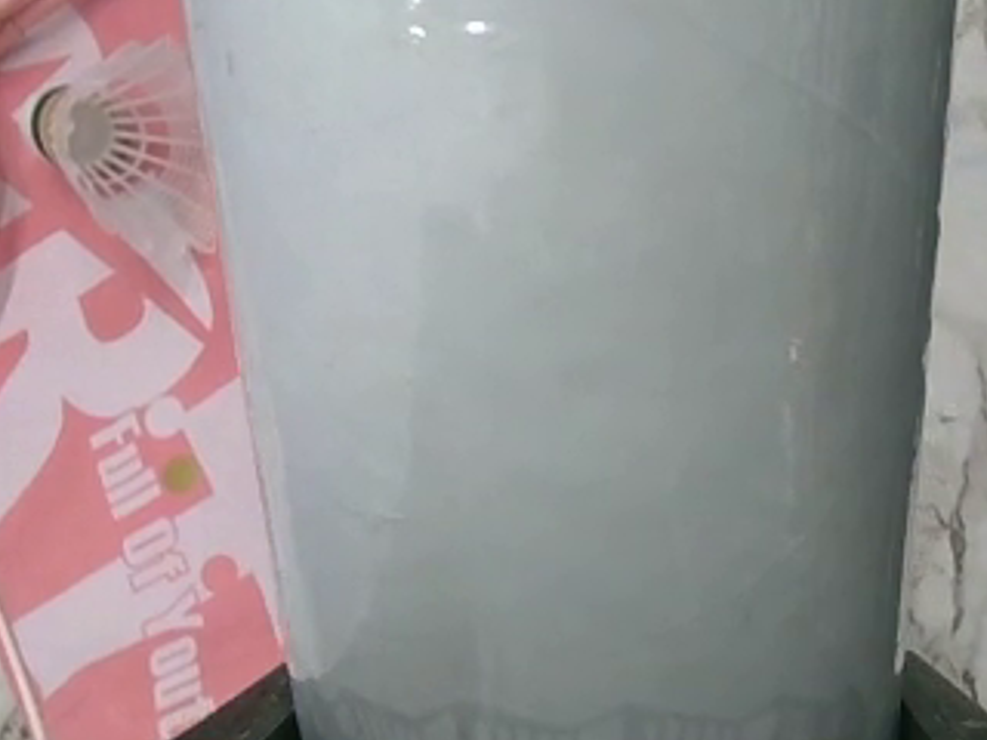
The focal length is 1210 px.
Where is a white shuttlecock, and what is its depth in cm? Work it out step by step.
Position in the image: (115, 127)
Edges: (102, 59), (140, 253)
Apparent size = sqrt((140 - 102)**2 + (253 - 59)**2) = 198 px
Physical size ~ 6.4 cm
Depth = focal length * physical size / apparent size = 1210 * 6.4 / 198 = 39.1 cm
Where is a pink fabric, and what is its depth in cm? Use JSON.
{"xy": [81, 408], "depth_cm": 37.5}
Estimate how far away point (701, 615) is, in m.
0.09
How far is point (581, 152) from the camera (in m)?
0.08
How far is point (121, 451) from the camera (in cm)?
36.8
